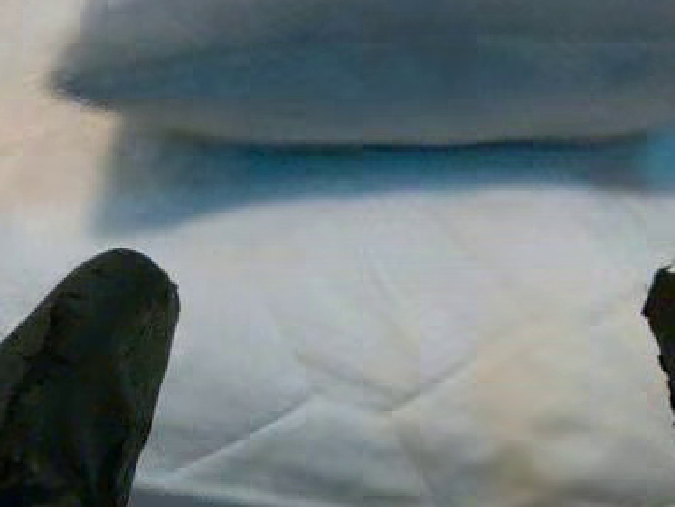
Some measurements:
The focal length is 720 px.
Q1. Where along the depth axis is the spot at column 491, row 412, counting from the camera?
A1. 33.6 centimeters.

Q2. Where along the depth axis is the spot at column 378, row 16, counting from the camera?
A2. 33.5 centimeters.

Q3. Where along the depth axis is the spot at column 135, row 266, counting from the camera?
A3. 9.5 centimeters.

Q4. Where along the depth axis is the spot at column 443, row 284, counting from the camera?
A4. 36.7 centimeters.

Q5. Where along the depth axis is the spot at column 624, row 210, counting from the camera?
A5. 40.8 centimeters.

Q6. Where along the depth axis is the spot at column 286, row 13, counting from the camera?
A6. 33.0 centimeters.

